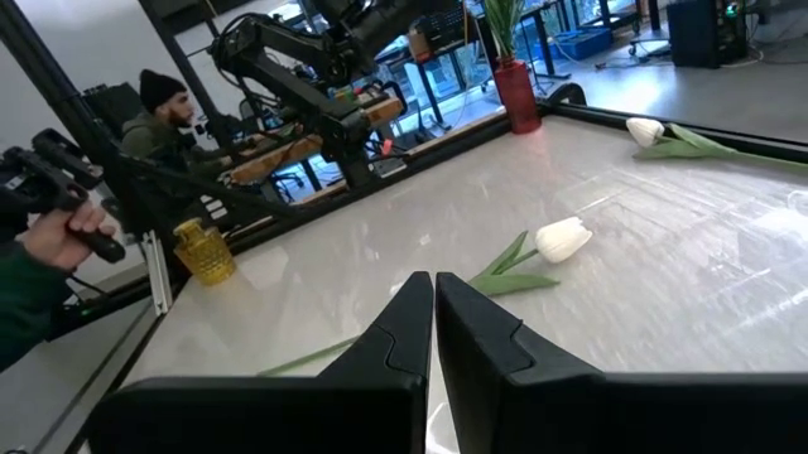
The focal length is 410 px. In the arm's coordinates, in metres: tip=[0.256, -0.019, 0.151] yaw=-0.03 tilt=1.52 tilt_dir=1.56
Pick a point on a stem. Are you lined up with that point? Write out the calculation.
Stem: at (528, 254)
Going straight down, the gripper lands: below the picture
Gap right in the picture ≈ 0.054 m
Gap up in the picture ≈ 0.247 m
Picture right, in the arm's axes = (cos(yaw), sin(yaw)) = (cos(-0.03), sin(-0.03)) = (1.000, -0.030)
Picture up, in the arm's axes = (-sin(yaw), cos(yaw)) = (0.030, 1.000)
Move = gap right * picture right + gap up * picture up = 0.054 * (1.000, -0.030) + 0.247 * (0.030, 1.000) = (0.061, 0.245) m
Goal = tip + move = (0.256, -0.019) + (0.061, 0.245) = (0.317, 0.226) m
Distance to move = sqrt(0.061^2 + 0.245^2) = 0.252 m
Lined up (within 0.02 m)? 0.252 >= 0.02, so no
